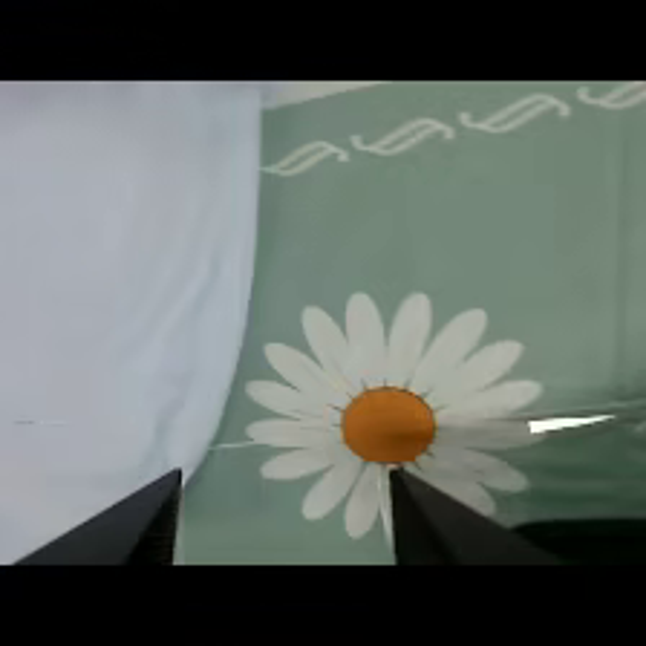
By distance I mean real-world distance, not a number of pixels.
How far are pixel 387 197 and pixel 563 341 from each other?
9.2 cm

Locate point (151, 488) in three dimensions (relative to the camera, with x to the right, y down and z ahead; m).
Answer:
(-0.034, 0.035, 0.176)

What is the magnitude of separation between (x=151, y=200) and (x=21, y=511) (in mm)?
197

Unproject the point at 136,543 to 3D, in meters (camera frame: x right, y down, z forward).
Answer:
(-0.033, 0.042, 0.150)

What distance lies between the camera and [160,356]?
0.301 meters

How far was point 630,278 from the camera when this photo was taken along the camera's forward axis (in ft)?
0.820

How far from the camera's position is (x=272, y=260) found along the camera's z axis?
10.61 inches

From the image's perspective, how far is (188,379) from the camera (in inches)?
11.96

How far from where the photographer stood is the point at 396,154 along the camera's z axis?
0.245 metres

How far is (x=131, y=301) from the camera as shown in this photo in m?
0.290

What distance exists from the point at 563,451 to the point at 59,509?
10.05 inches

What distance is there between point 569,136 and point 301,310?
0.118 meters

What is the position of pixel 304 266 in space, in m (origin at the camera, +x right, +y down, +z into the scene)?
(0.010, -0.037, 0.268)

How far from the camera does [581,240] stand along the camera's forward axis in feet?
0.813

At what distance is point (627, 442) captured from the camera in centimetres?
28.2

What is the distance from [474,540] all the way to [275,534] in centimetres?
19.4

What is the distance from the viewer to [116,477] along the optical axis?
335 mm
